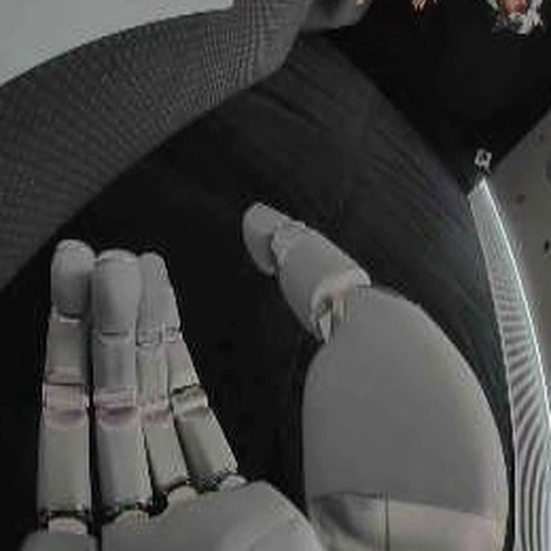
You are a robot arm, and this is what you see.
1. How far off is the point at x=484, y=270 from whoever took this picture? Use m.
Approximately 1.888 metres.
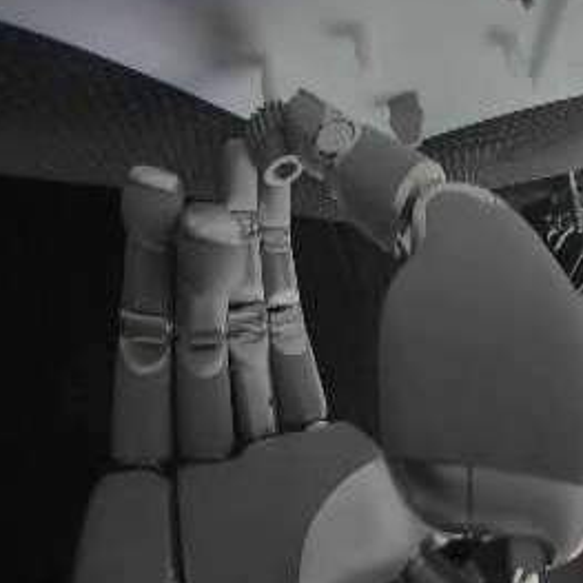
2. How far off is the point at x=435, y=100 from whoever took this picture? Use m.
Approximately 0.156 metres.
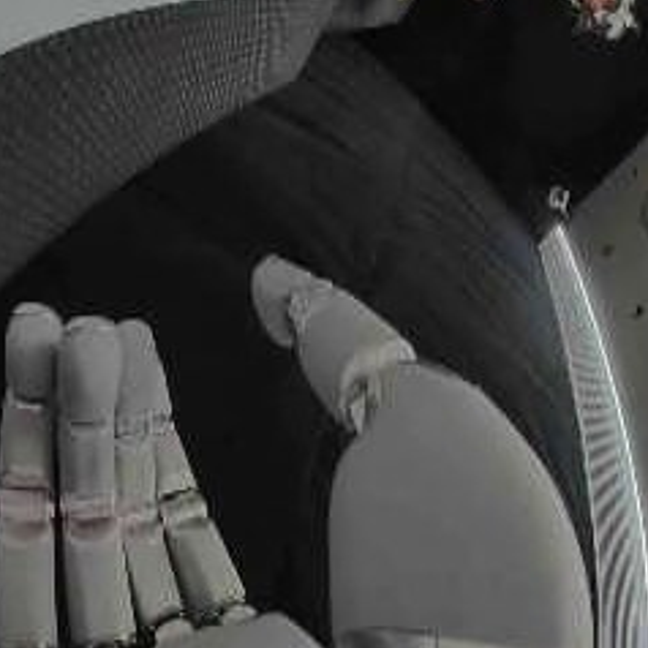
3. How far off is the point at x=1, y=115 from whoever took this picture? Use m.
Approximately 0.135 metres.
